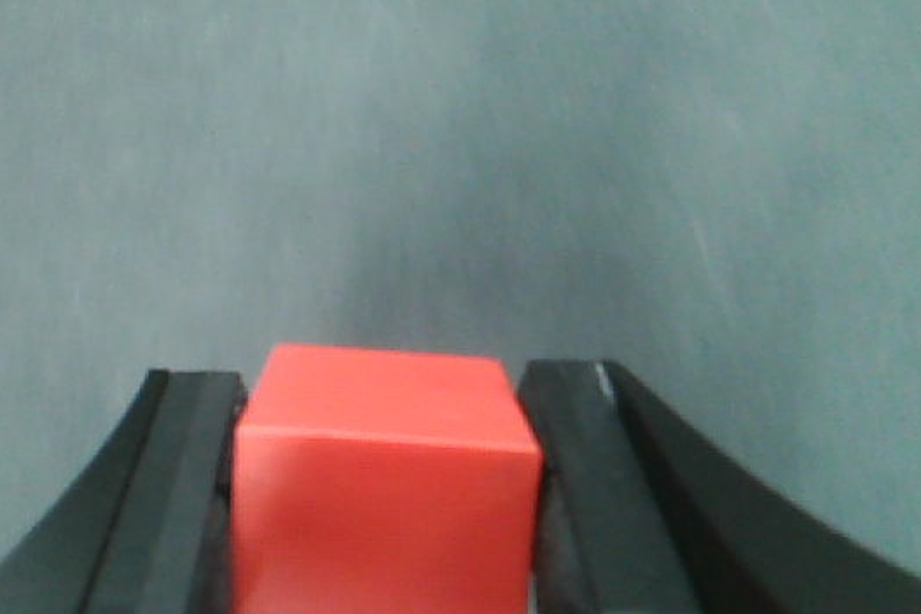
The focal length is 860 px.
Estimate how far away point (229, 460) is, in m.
0.094
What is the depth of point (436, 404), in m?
0.103
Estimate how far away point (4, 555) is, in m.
0.246
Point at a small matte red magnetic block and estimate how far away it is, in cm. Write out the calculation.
Location: (385, 467)
Edge pixels: (233, 491), (535, 494)
Size in pixels = sqrt((535 - 233)^2 + (494 - 491)^2) = 302 px
Real size: about 3.3 cm
Depth = focal length * real size / size in pixels = 860 * 3.3 / 302 = 9.4 cm
